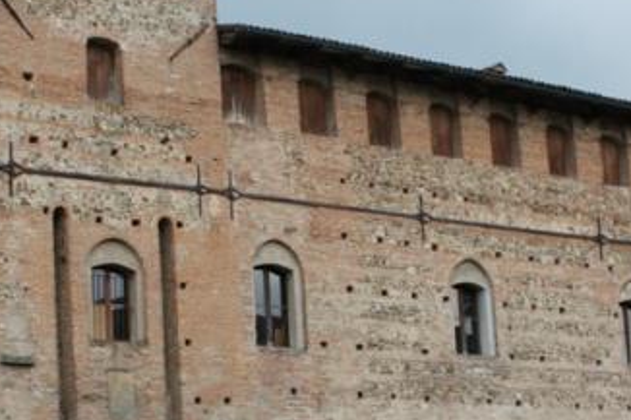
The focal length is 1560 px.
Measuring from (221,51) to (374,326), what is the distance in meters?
5.30

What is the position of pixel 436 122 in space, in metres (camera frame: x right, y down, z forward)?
(2.21, -1.59, 28.62)

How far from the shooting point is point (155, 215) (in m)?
24.7

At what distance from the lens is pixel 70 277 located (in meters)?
23.6

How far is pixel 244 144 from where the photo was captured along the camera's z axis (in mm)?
26029

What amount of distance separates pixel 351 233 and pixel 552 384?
16.2 ft

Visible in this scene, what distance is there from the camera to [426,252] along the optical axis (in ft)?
90.2

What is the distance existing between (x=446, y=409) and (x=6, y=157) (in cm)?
877

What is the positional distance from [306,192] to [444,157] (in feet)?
10.6

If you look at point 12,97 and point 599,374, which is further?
point 599,374

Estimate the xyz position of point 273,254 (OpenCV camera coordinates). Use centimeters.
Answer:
(-69, 74, 2580)

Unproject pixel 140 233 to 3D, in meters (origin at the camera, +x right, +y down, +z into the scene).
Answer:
(-2.75, 0.37, 24.46)

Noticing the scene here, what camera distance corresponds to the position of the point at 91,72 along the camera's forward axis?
25.0 m

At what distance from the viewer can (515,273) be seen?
28432mm

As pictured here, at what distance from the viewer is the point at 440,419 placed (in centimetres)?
2672

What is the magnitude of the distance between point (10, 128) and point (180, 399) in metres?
4.88

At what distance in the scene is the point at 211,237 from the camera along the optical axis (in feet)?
82.5

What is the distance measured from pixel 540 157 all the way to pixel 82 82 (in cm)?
944

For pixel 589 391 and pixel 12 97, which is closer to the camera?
pixel 12 97

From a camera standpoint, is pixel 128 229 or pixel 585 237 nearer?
pixel 128 229

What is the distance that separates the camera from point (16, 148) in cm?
2363
